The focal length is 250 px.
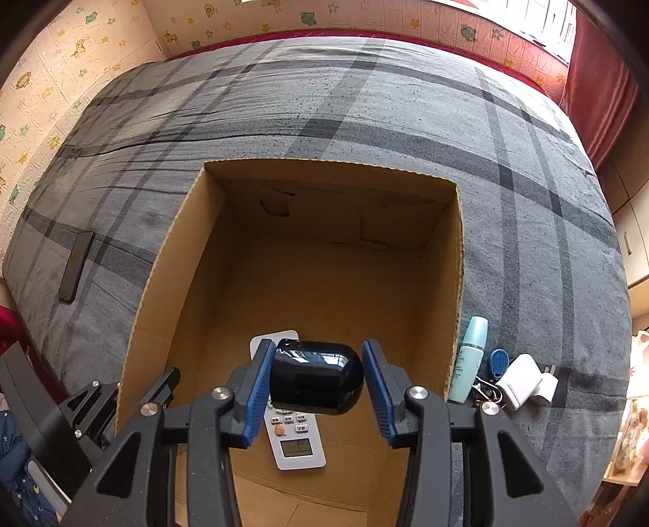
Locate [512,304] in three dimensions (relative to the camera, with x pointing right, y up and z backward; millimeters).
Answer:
(220, -26, -223)

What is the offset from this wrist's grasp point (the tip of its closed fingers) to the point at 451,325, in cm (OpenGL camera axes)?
(7.7, 1.1, -0.3)

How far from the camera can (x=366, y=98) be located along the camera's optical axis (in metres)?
0.37

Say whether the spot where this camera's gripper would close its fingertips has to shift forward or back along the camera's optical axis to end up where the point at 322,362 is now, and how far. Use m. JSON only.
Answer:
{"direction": "back", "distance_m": 0.026}

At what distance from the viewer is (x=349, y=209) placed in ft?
0.70

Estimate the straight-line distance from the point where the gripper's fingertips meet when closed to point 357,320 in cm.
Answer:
11.5

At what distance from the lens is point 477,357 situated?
0.639 feet

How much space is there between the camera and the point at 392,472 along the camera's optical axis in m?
0.16

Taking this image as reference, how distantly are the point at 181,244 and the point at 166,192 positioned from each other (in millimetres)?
246

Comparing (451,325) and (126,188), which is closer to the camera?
(451,325)

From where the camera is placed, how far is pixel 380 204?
0.20 m

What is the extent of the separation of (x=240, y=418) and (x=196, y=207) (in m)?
0.18

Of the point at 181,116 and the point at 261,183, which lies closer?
the point at 261,183

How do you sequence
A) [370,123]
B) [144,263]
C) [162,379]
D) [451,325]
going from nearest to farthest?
[451,325]
[162,379]
[144,263]
[370,123]

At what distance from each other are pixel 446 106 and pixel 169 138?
575 millimetres

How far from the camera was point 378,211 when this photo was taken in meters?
0.20

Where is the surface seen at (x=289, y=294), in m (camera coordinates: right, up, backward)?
(-0.031, -0.014, -0.255)

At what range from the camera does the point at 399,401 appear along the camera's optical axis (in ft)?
0.23

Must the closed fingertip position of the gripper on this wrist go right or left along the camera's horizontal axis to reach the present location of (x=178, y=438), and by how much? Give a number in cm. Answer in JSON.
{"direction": "left", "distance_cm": 4.7}

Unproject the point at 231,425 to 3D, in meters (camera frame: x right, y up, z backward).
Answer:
(-0.027, -0.044, -0.064)

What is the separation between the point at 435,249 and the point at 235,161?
187 millimetres

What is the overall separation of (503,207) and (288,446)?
0.39 metres

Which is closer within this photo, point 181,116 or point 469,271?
point 469,271

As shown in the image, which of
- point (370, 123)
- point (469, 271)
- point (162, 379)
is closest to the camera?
point (162, 379)

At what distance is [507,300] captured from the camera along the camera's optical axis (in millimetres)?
226

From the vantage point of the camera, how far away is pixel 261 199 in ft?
0.75

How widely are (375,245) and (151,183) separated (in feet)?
1.33
